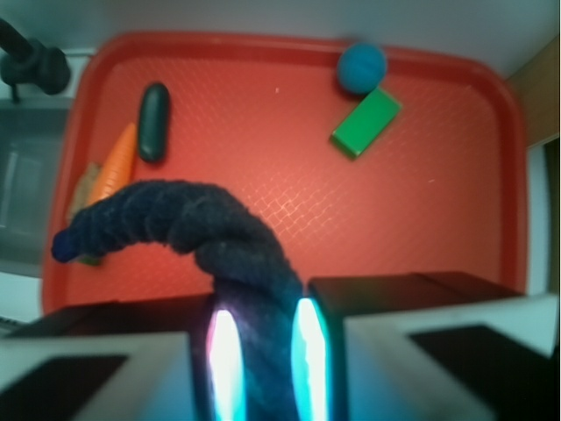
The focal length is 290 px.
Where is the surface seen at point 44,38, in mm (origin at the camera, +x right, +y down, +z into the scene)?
(-230, -183, 270)

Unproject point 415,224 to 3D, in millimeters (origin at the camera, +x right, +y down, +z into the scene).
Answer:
(125, 9, 239)

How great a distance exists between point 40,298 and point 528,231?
0.421 metres

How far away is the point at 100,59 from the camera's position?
10.28 inches

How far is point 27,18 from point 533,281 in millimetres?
529

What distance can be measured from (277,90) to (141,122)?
0.394 ft

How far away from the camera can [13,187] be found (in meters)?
0.265

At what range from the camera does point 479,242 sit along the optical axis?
235mm

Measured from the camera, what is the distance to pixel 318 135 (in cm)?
25.0

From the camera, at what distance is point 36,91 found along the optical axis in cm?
27.6

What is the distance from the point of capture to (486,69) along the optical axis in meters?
0.246

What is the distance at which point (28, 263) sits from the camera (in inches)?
10.06

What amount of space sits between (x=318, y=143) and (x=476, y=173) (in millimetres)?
141

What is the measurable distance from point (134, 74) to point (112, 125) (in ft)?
0.175

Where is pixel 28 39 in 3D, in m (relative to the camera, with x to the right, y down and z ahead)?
(-0.220, -0.162, 0.238)

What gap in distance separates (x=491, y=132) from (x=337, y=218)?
0.543ft

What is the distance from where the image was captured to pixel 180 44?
258 mm

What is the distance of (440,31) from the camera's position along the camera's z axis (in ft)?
0.746
